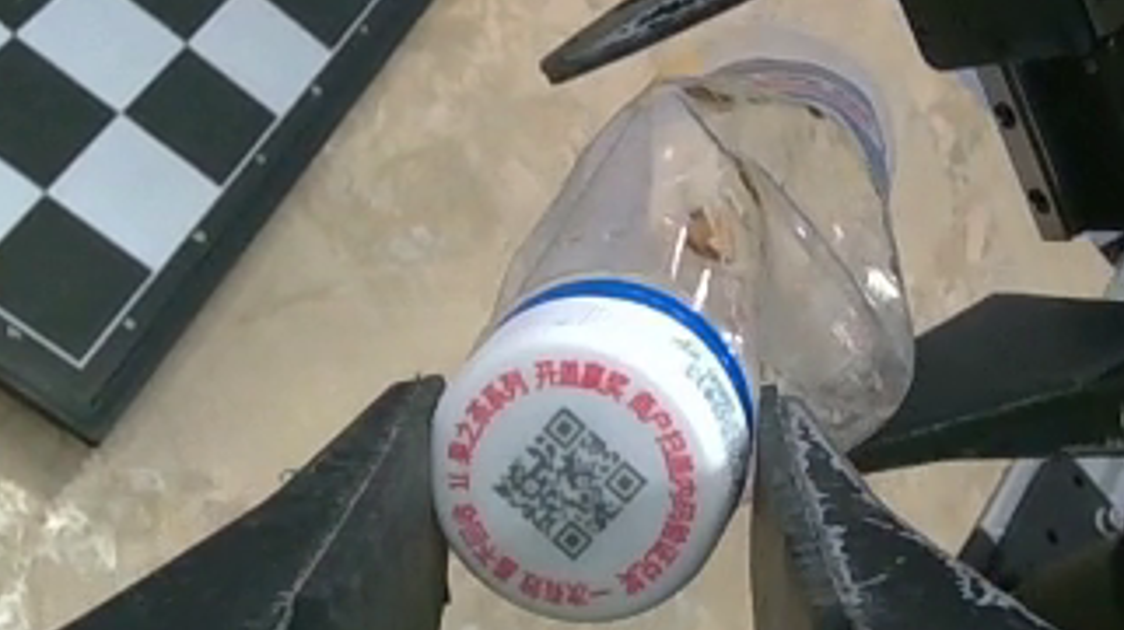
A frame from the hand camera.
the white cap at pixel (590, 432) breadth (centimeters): 2.9
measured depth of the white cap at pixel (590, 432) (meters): 0.127
